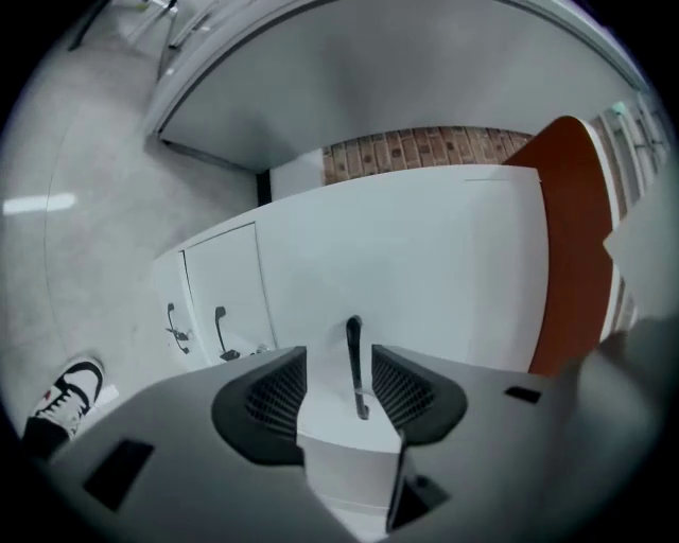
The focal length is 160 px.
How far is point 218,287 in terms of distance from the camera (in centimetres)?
18.7

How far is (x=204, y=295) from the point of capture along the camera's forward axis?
19.9 cm

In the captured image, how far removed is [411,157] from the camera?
20.37 inches

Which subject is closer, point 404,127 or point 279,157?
point 404,127

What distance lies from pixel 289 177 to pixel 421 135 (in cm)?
58.6

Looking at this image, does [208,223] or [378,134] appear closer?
[208,223]

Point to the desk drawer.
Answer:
(424, 281)

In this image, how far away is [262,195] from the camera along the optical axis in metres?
0.684

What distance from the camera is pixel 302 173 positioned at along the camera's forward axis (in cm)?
62.1

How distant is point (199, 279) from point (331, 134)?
0.602m

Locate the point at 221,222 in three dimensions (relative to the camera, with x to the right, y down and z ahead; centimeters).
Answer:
(-45.3, -18.5, 51.5)

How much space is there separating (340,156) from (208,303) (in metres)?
0.694

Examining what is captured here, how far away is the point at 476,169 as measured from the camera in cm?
8.5

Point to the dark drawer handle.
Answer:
(355, 345)

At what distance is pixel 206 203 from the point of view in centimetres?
45.1

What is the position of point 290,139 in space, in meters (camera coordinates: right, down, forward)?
(-0.180, -0.473, 0.467)

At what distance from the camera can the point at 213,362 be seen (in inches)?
8.64
